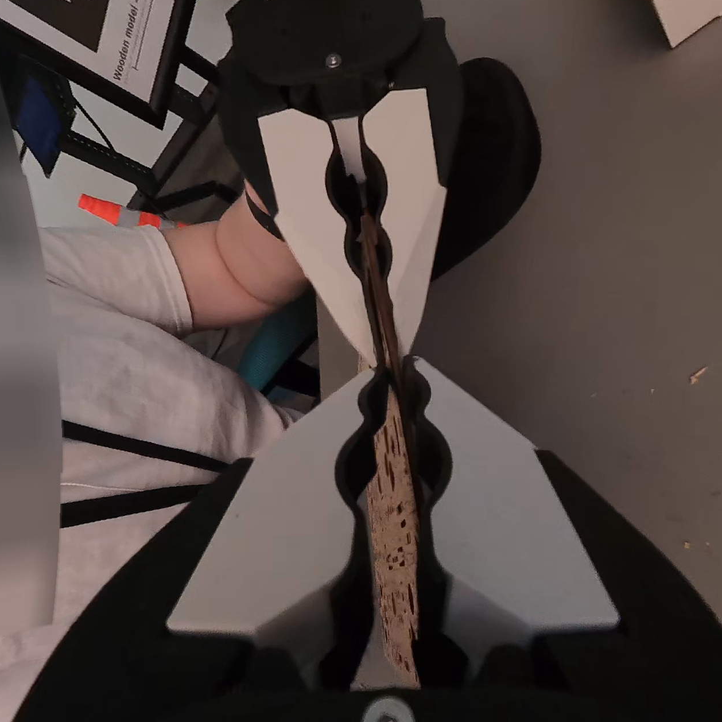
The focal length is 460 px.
Question: Is the point at 202,481 less than 800 millimetres away from where the picture was taken? Yes or no?
Answer: yes

Question: How far back is the point at 125,403 relative to the point at 536,637, as seen by the camera? Use a full sentence.
Answer: Taking the point at 536,637 as the reference, the point at 125,403 is farther away by 312 millimetres.

Question: Depth difference? the point at 473,292 vs. the point at 672,579. Use a full sentence.
Answer: Subtracting the depth of the point at 672,579 from that of the point at 473,292 gives 216 millimetres.

